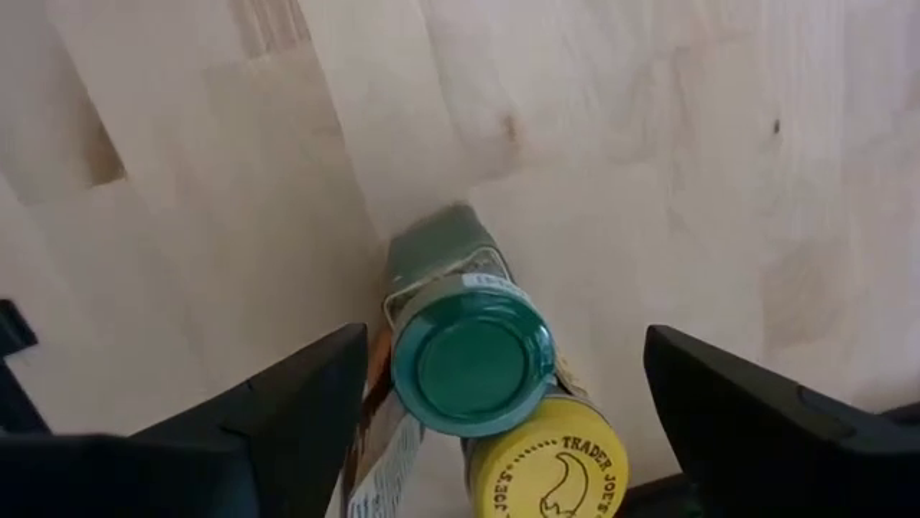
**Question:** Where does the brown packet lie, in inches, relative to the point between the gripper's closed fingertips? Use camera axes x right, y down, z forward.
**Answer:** (-1.5, 1.4, 1.5)

